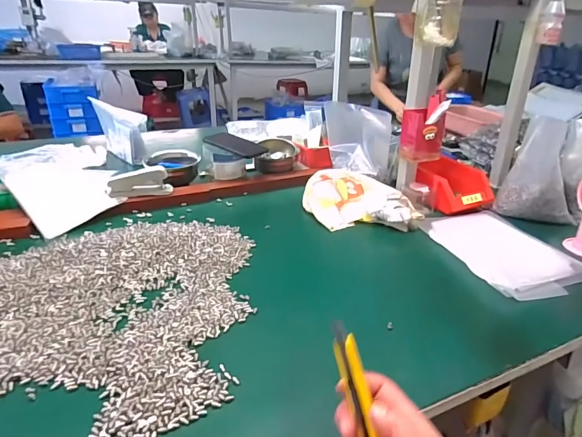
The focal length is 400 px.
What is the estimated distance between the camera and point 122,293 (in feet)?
2.039

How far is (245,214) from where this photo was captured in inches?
34.24

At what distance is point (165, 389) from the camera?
45.6 cm

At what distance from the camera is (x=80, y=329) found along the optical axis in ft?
1.809

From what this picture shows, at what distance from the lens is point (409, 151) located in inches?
30.82

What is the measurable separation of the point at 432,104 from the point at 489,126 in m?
0.363

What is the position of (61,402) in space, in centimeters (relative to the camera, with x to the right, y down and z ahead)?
(-24.1, 19.3, 46.3)

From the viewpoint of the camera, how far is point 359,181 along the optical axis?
34.72 inches

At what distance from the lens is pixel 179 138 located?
1.331 metres

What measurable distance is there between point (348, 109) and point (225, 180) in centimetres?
33.4

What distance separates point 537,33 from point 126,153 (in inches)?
41.66

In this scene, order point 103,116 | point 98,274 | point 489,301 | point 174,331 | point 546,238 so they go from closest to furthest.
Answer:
point 174,331, point 489,301, point 98,274, point 546,238, point 103,116

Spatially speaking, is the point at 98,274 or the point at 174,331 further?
the point at 98,274

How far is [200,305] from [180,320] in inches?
1.43

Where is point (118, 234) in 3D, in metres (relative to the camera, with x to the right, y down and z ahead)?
(-0.305, 0.025, 0.753)

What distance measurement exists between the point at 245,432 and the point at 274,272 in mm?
270

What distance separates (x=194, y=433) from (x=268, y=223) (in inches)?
18.22

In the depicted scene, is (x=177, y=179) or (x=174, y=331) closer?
(x=174, y=331)

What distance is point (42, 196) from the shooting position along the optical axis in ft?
2.713

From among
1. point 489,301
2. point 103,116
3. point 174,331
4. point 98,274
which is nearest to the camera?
point 174,331

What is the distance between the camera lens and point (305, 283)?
65.1 cm

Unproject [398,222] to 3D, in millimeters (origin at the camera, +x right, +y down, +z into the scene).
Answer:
(213, 5, 763)

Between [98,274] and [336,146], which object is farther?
[336,146]
